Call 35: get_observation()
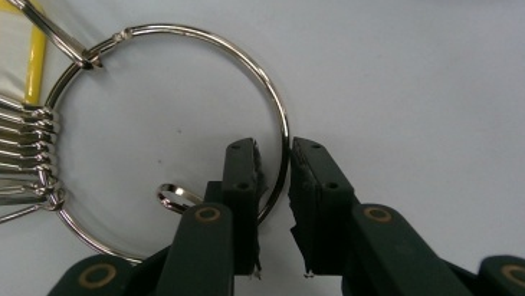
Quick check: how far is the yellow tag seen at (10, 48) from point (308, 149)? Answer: about 109 millimeters
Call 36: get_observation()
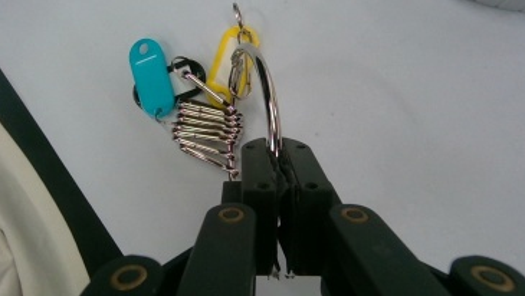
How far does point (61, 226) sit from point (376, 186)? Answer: about 271 millimeters
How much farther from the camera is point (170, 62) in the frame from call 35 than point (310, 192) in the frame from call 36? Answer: 32 millimeters
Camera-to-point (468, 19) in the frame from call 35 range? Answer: about 111 millimeters
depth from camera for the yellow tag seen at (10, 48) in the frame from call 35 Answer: about 104 millimeters
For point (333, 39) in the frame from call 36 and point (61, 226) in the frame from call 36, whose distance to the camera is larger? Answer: point (61, 226) in the frame from call 36
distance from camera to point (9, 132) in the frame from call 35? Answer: about 105 millimeters
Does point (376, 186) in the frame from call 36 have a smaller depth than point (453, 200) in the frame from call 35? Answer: no
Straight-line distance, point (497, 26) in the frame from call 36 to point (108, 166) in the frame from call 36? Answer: about 227 millimeters
